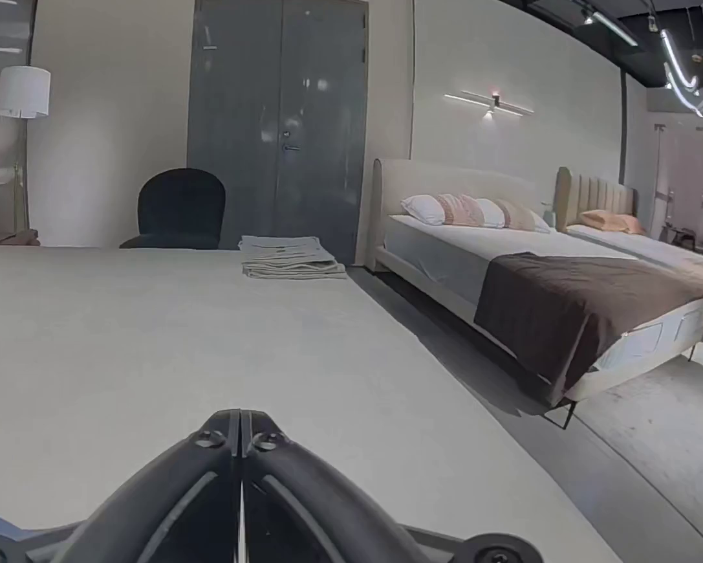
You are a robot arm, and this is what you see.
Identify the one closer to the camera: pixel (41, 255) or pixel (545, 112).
pixel (41, 255)
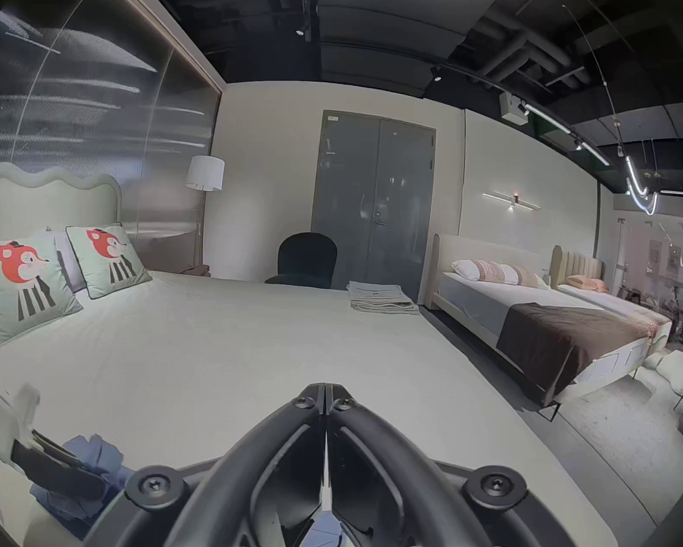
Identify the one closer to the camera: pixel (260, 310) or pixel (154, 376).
pixel (154, 376)
